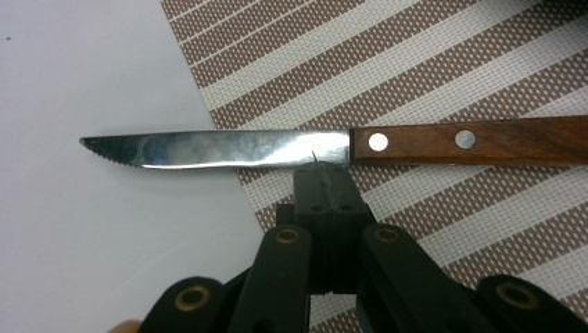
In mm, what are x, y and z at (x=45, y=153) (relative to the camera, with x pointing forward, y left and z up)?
(138, 115, 6)

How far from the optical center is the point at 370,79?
11.8 centimetres

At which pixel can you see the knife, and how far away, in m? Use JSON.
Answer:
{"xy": [332, 144], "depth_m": 0.095}

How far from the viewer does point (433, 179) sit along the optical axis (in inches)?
4.24

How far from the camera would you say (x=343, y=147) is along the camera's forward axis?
95 millimetres

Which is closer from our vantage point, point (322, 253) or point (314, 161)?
point (322, 253)

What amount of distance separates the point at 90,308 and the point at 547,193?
6.96 inches

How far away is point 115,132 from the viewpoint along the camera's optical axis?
5.26 inches

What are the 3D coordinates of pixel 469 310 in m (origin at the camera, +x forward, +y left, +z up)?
(0.047, -0.027, -0.022)

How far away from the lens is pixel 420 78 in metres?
0.114

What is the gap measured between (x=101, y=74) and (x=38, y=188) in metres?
0.059

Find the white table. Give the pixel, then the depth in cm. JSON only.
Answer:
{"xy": [90, 229], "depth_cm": 12.8}

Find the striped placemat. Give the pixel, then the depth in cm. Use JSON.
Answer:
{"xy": [451, 63], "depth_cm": 11.3}

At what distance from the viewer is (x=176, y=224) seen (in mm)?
122

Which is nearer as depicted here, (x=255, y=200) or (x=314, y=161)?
(x=314, y=161)

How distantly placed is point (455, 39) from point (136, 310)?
0.163m

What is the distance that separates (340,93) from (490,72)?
0.055 meters

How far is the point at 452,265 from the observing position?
4.03 inches

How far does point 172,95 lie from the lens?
0.132m

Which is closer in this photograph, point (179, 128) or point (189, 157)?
point (189, 157)
